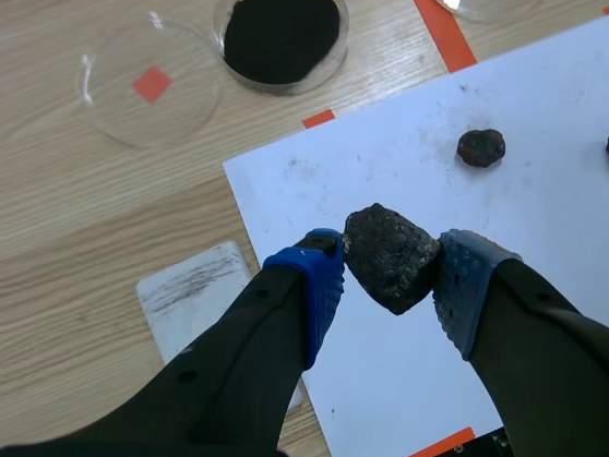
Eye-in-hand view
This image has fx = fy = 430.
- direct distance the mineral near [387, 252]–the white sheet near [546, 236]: 6 inches
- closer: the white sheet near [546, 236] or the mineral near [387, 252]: The mineral
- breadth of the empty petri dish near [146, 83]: 4 inches
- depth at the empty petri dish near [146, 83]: 11 inches
